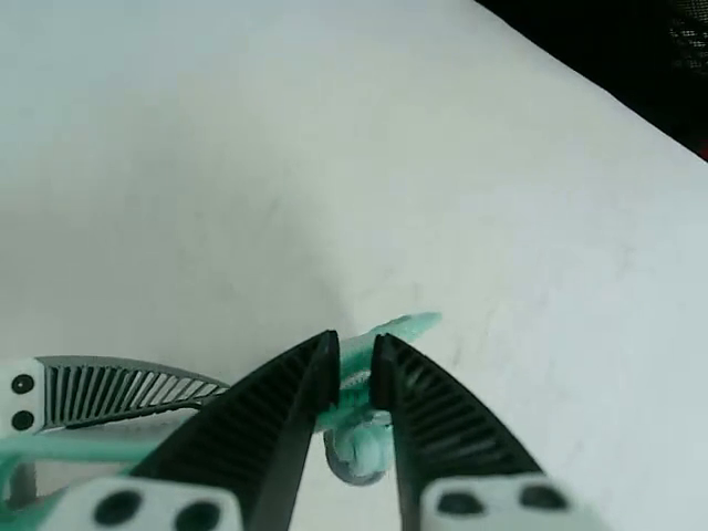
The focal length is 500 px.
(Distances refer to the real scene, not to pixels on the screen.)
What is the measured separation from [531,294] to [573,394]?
0.074 m

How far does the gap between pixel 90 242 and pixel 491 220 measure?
0.281 meters

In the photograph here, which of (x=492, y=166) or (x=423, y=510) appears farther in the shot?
(x=492, y=166)

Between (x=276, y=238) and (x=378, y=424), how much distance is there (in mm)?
226

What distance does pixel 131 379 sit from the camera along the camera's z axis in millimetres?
161

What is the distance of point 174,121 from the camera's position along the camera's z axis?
36.4 centimetres

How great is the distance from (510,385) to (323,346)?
246mm

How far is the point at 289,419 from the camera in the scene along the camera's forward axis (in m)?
0.102

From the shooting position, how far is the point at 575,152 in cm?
40.2

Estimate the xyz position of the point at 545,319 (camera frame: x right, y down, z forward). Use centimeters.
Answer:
(13.0, 3.8, 35.9)

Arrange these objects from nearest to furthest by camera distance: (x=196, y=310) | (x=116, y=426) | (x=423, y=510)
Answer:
(x=423, y=510) < (x=116, y=426) < (x=196, y=310)

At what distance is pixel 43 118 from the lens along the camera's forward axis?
0.350 meters

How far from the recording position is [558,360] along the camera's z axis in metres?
0.352

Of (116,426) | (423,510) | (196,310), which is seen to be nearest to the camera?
(423,510)

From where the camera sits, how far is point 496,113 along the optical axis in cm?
40.3

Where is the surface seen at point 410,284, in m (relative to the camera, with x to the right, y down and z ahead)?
(0.033, 0.013, 0.352)

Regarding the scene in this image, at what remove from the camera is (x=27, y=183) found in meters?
0.336

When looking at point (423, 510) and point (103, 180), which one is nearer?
point (423, 510)

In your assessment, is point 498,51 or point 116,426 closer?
point 116,426

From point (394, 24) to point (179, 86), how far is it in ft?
0.592

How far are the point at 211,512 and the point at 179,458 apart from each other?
1.6cm

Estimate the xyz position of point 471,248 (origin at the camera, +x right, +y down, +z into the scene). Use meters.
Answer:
(0.079, -0.013, 0.367)

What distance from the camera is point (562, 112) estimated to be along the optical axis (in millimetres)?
411
